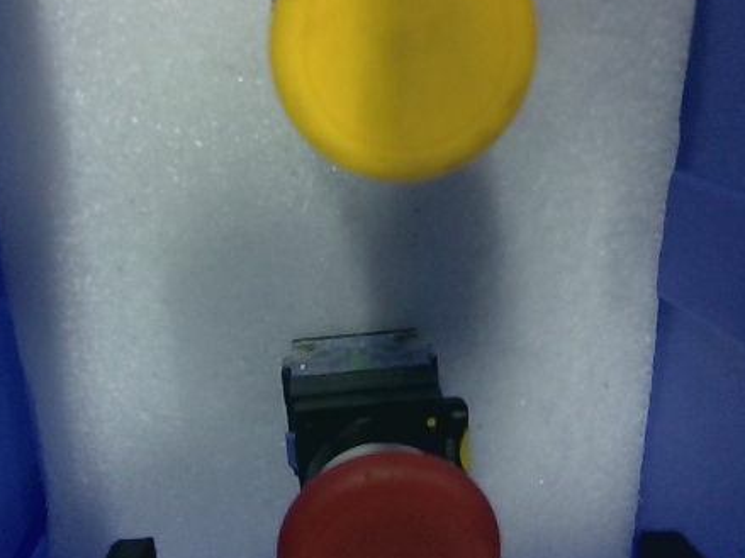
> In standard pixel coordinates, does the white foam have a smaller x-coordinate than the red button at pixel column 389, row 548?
yes
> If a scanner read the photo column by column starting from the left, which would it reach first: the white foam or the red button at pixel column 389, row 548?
the white foam
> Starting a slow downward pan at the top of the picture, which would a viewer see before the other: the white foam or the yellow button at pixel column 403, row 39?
the yellow button
